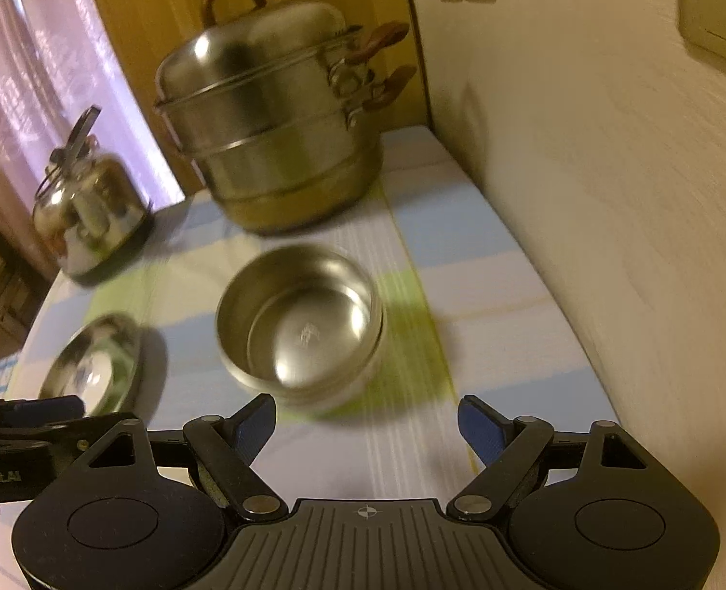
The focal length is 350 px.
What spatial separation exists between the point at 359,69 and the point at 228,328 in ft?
1.03

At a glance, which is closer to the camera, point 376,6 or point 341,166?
point 341,166

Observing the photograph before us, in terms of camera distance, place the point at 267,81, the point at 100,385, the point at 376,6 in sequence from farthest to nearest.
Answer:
the point at 376,6 > the point at 100,385 > the point at 267,81

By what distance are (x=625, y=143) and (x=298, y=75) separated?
298 millimetres

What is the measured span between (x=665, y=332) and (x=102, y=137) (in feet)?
6.06

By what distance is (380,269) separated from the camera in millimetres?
376

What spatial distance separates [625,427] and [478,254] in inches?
8.74

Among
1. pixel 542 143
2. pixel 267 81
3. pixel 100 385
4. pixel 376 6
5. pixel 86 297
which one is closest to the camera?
pixel 542 143

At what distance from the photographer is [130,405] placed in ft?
1.04

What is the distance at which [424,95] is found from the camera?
0.58m

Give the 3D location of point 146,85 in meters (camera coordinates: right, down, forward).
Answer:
(-0.378, -0.373, 0.468)

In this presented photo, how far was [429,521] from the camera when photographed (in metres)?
0.05

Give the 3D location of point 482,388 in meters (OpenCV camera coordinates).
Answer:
(0.092, 0.071, 0.261)

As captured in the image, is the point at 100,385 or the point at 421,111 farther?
the point at 421,111

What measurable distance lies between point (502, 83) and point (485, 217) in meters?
0.16

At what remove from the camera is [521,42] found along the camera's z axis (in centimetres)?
22.8

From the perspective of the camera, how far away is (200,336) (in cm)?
37.0

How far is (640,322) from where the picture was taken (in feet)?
0.61

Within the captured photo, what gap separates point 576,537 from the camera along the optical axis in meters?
0.04

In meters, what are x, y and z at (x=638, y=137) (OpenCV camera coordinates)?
(0.157, -0.093, 0.146)

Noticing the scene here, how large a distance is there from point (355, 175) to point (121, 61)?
1.604ft

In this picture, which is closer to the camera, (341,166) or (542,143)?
(542,143)

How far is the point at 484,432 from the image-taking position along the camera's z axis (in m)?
0.10
